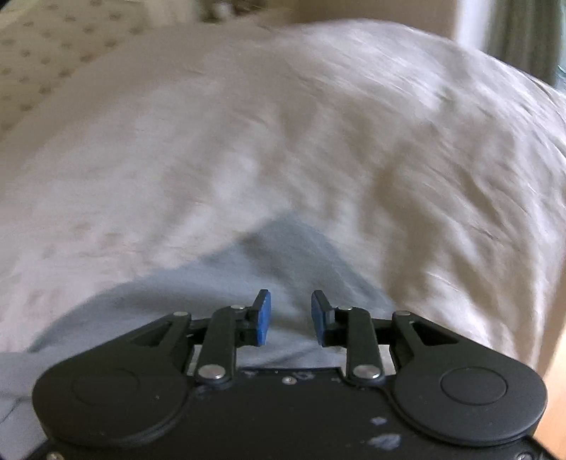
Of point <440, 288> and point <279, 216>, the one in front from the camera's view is point <440, 288>.
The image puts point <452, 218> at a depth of 21.3 centimetres.
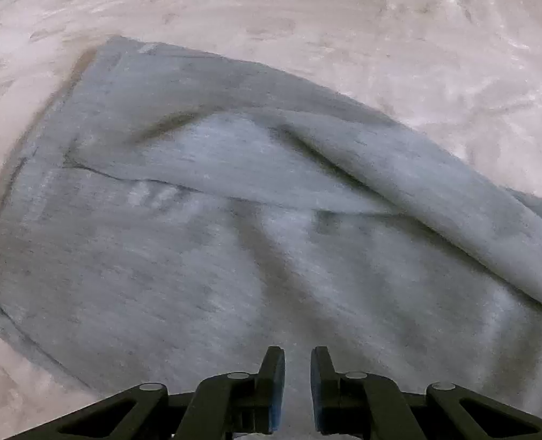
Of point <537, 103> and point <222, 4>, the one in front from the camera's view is point <537, 103>.
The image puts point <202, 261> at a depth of 29.2 centimetres.
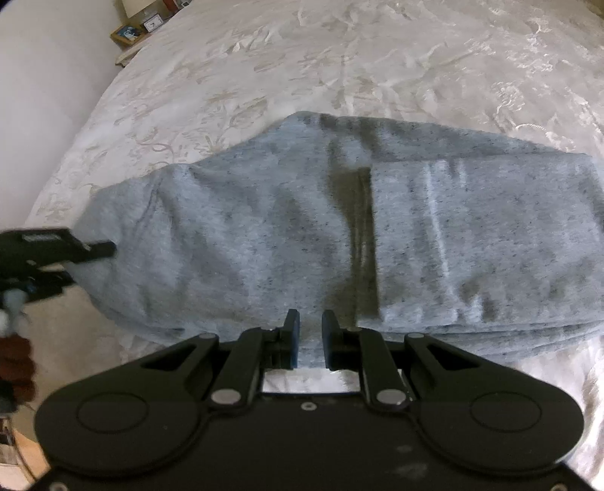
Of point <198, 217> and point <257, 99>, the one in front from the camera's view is point <198, 217>.
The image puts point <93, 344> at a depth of 24.5 centimetres.
